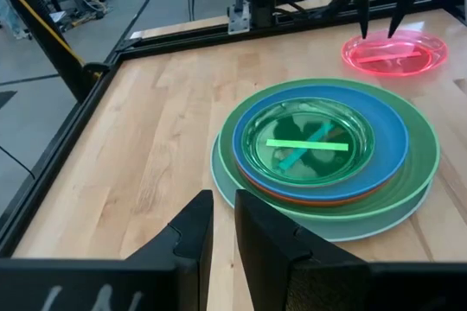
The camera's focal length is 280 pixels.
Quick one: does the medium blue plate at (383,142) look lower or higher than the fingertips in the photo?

Higher.

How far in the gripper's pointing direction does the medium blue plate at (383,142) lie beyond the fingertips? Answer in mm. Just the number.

213

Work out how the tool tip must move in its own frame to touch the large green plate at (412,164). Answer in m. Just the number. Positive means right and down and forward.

(0.221, 0.053, 0.184)

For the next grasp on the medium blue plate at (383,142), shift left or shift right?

right

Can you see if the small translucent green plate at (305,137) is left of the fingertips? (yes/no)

No.

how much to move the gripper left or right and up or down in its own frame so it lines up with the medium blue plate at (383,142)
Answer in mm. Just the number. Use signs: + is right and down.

(203, 37)

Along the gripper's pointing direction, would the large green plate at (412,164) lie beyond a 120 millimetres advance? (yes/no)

Yes.

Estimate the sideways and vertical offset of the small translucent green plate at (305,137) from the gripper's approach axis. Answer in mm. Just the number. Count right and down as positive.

(133, 47)

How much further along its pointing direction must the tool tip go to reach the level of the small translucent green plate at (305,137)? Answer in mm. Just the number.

267

